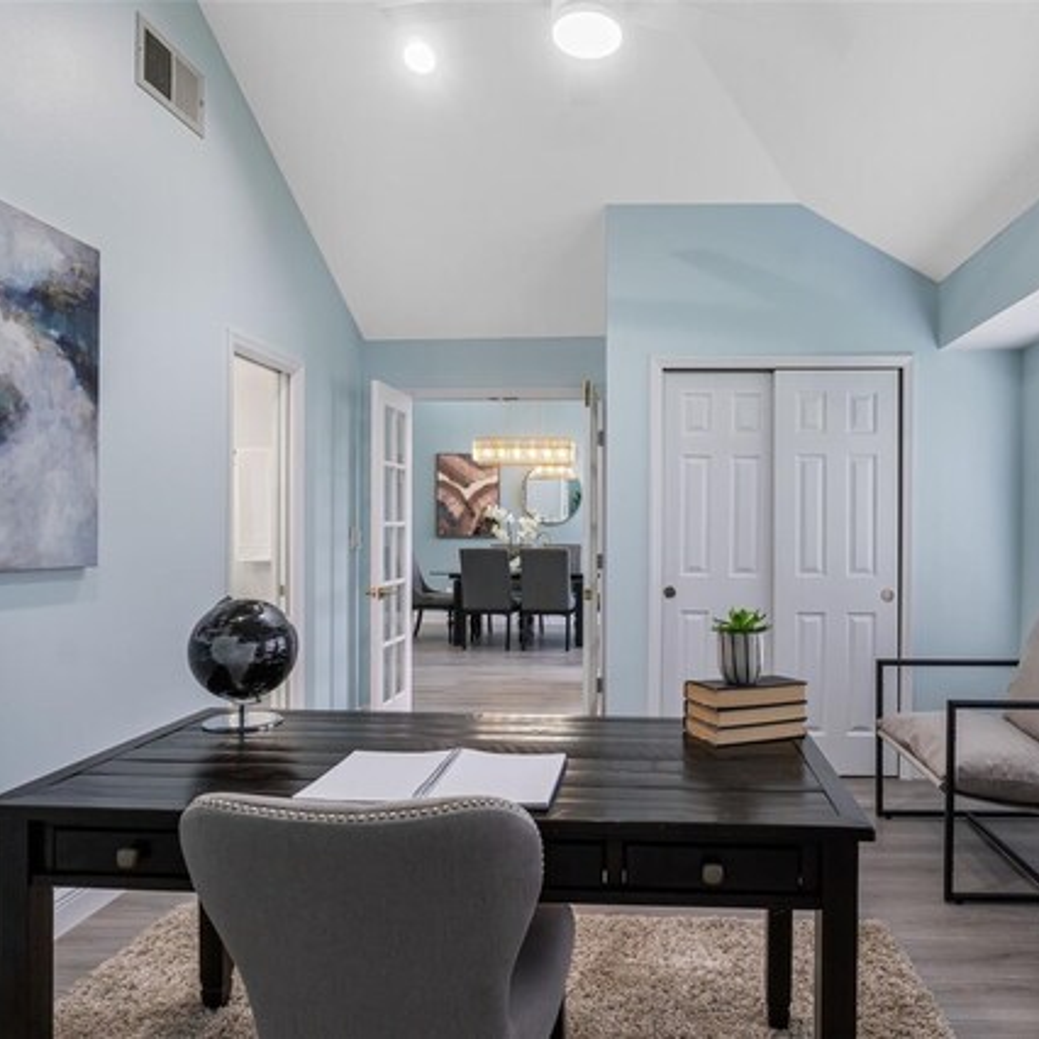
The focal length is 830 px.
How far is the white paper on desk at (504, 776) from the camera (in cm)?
151.2
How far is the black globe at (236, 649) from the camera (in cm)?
183.7
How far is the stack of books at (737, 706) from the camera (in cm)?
182.2
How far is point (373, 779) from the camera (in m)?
1.531
